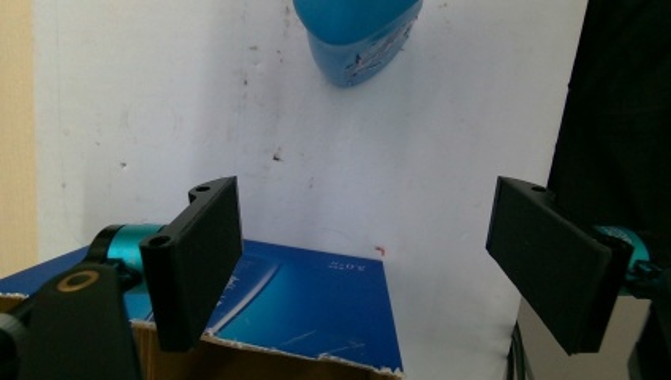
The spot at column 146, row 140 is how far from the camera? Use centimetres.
I'd estimate 33.7 centimetres.
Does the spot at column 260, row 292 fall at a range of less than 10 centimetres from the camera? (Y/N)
N.
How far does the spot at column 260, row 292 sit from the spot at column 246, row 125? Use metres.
Close to 0.162 metres.
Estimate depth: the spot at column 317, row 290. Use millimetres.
About 257 millimetres.
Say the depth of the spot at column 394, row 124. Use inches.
I'd say 12.7 inches.
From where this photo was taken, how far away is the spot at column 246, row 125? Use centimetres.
Estimated at 32.9 centimetres.
